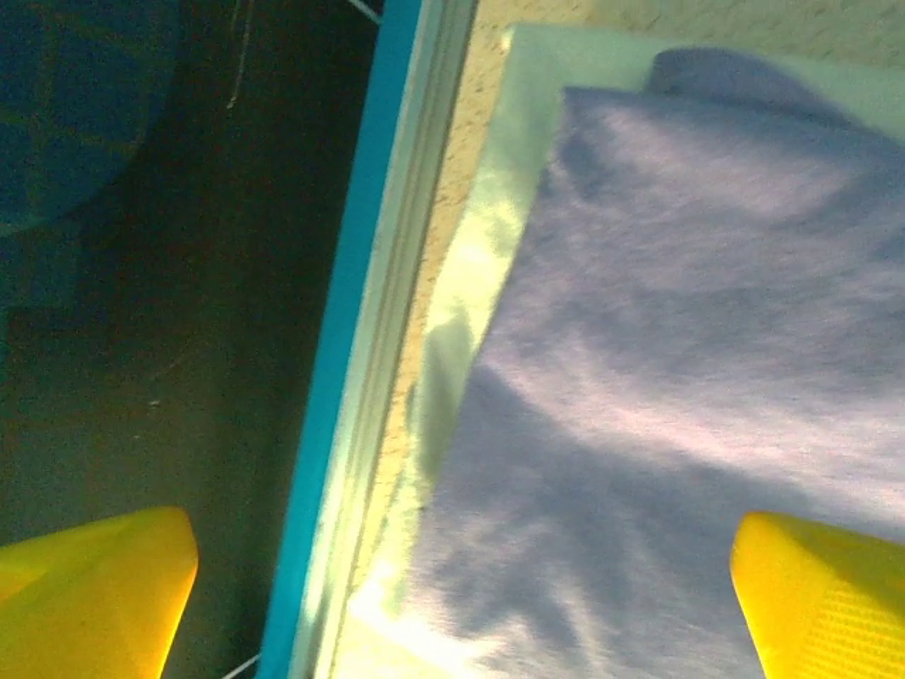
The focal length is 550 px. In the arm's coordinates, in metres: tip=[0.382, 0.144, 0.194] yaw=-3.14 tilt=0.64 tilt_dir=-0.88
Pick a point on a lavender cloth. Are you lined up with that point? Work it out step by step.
Lavender cloth: at (689, 364)
Going straight down, the gripper lands at: (582, 451)
Gap right in the picture ~ 0.031 m
Gap up in the picture ~ 0.028 m
Picture right, in the arm's axes = (cos(yaw), sin(yaw)) = (cos(-3.14), sin(-3.14)) = (-1.000, -0.002)
Picture up, in the arm's axes = (-sin(yaw), cos(yaw)) = (0.002, -1.000)
Move = gap right * picture right + gap up * picture up = 0.031 * (-1.000, -0.002) + 0.028 * (0.002, -1.000) = (-0.031, -0.028) m
Target = tip + move = (0.382, 0.144) + (-0.031, -0.028) = (0.351, 0.116) m
Distance to move = sqrt((-0.031)**2 + (-0.028)**2) = 0.042 m
Lined up (within 0.02 m)? 0.042 >= 0.02, so no
